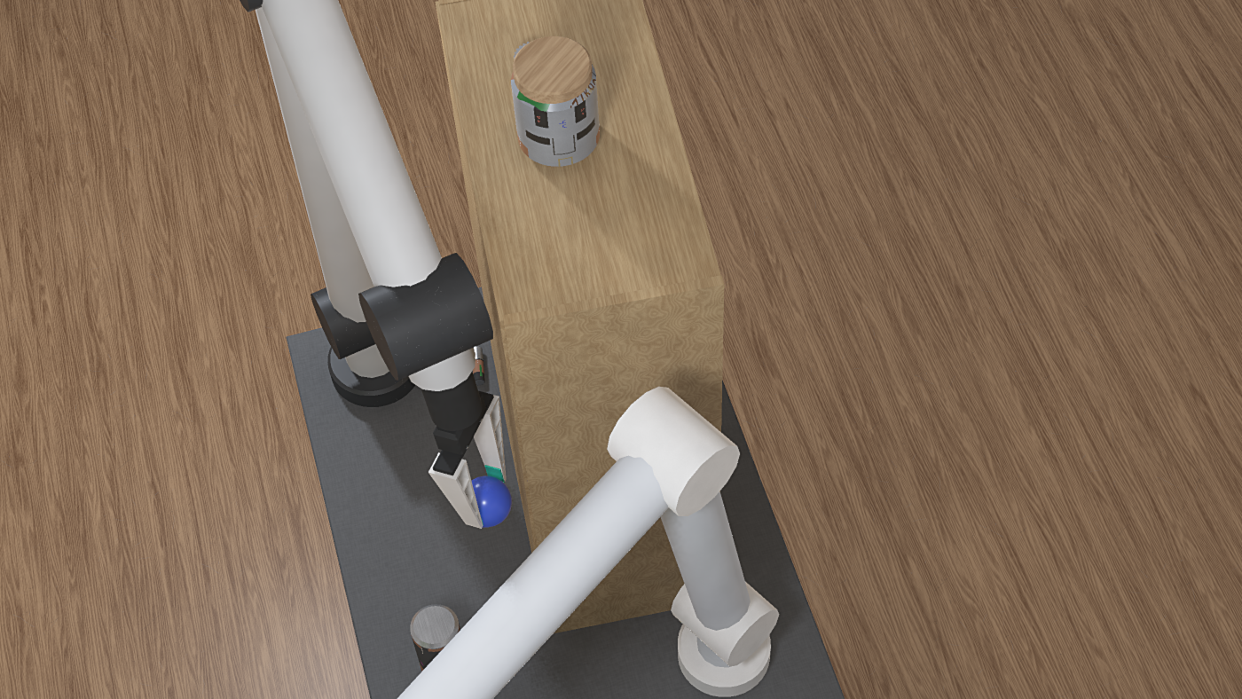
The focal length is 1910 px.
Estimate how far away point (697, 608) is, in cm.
200.3
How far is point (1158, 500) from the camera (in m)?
3.26
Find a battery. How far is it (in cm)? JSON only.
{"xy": [479, 366], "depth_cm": 239.1}
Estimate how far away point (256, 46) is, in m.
3.92
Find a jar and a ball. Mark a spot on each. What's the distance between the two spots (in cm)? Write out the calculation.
Jar: at (555, 101), depth ≈ 169.3 cm
Ball: at (491, 499), depth ≈ 195.7 cm
Difference across the image ≈ 38.2 cm
Depth difference = 195.7 - 169.3 = 26.4 cm
Distance = √(difference across the image² + depth difference²) = √(38.2² + 26.4²) = 46.4 cm
